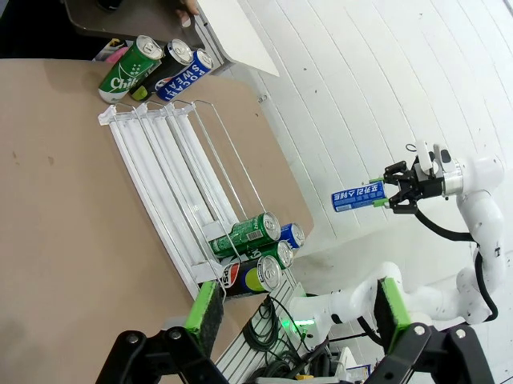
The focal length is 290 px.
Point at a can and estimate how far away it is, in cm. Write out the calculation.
Location: (360, 196)
Opposite edges: (356, 187), (361, 207)
Size in the image = sqrt((361 - 356)^2 + (207 - 187)^2) = 21 px
Real size: about 4.9 cm
Distance from the camera = focal length * real size / size in the image = 290 * 4.9 / 21 = 67.7 cm
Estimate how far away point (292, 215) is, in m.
0.93
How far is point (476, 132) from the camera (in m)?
1.36
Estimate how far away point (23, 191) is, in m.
0.29
